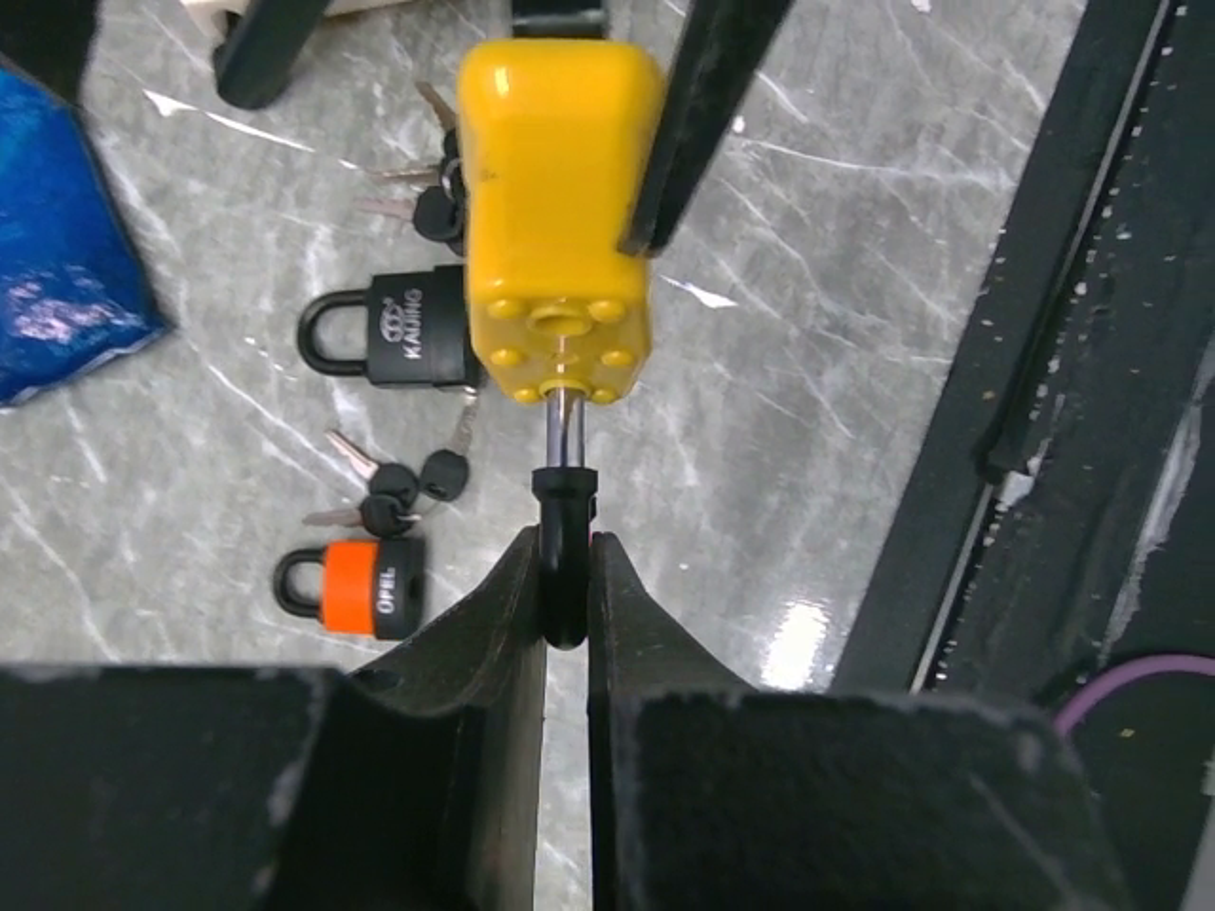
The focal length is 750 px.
- Any idea how wide the boxy orange padlock at x=373, y=579 is? (in meters) Round it.
- Probably around 0.04 m.
- depth check: the yellow padlock at x=559, y=114 vs the boxy orange padlock at x=373, y=579, which is farther
- The boxy orange padlock is deeper.
- Between the boxy orange padlock at x=373, y=579 and the yellow padlock at x=559, y=114, how far is it? (in meters) Round it.
- It's about 0.28 m.
